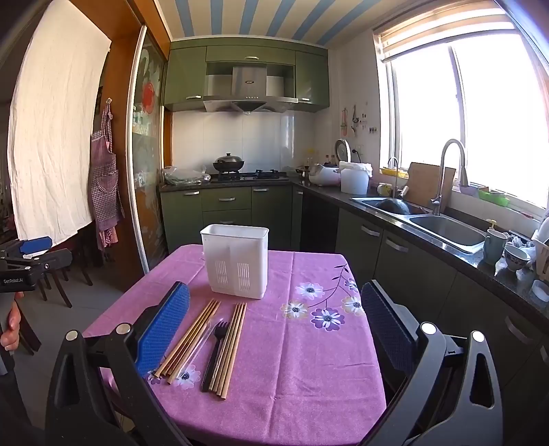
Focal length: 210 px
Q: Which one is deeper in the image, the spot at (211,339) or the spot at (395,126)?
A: the spot at (395,126)
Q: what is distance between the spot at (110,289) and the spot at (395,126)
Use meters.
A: 2.88 meters
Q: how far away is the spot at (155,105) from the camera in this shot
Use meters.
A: 1.51 meters
